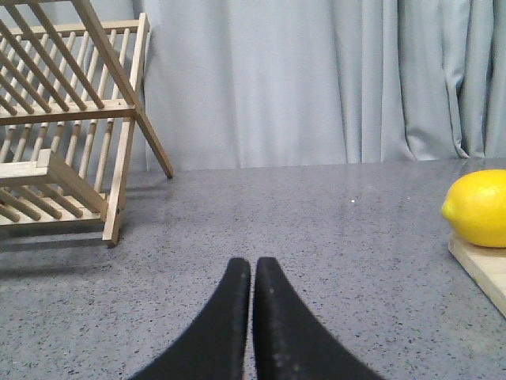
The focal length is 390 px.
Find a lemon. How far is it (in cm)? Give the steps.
Position in the image: (473, 207)
Opposite edges: (473, 172), (473, 243)
Size in the image = 243 - 172 = 71 px
Physical size ≈ 5.8 cm
Depth = focal length · physical size / size in the image = 390 · 5.8 / 71 = 31.9 cm
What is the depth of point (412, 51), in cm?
64.4
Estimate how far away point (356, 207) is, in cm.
49.6
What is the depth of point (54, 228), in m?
0.505
